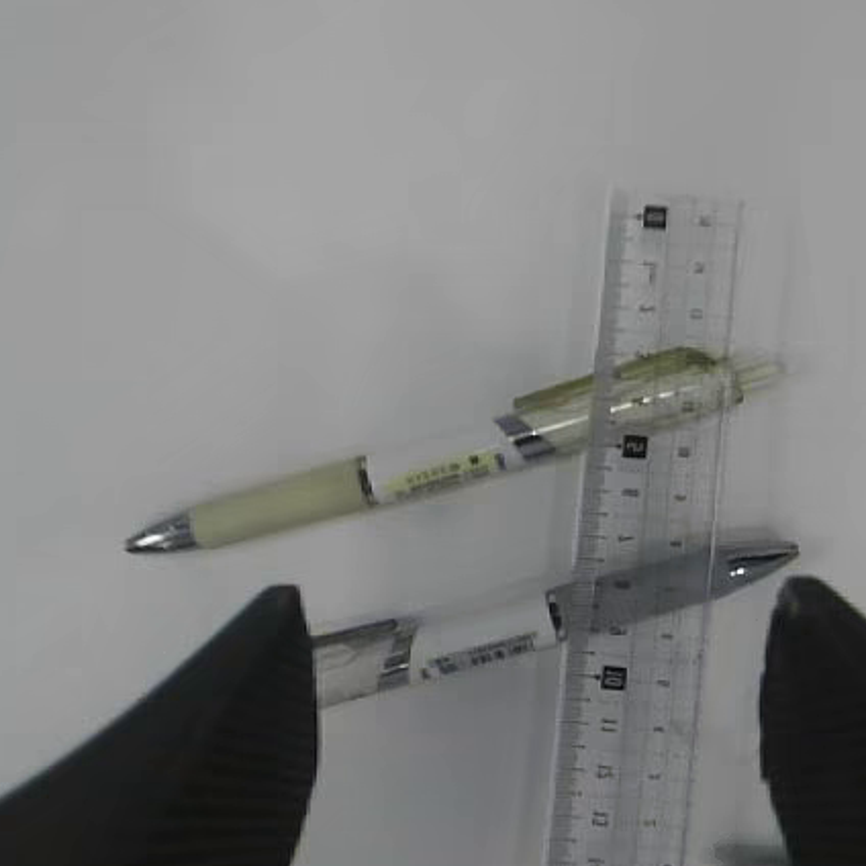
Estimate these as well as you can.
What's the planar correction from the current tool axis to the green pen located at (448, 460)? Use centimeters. left: 1.7 cm, down: 3.0 cm
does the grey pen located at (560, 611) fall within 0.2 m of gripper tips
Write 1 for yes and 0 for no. 1
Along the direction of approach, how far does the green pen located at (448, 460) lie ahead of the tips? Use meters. 0.096 m
